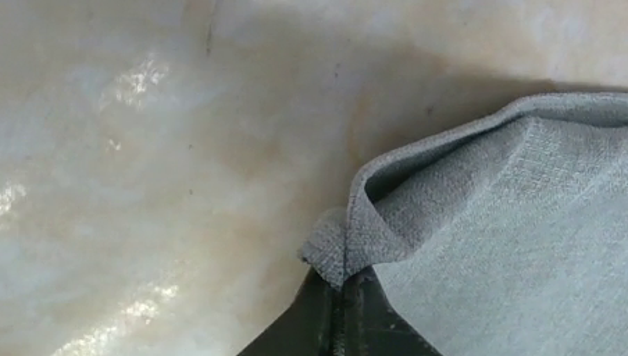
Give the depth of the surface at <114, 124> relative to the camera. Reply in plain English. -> Approximately 149 mm.
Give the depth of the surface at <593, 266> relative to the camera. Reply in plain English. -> Approximately 247 mm.
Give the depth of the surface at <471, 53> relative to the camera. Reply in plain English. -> Approximately 164 mm.
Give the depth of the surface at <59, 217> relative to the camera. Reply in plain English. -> Approximately 163 mm.
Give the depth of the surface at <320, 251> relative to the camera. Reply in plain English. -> Approximately 132 mm.
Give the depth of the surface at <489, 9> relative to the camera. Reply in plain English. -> Approximately 155 mm.
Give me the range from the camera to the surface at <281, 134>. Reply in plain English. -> The depth is 165 mm.
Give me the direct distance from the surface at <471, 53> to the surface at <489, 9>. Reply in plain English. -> Roughly 13 mm in a straight line.
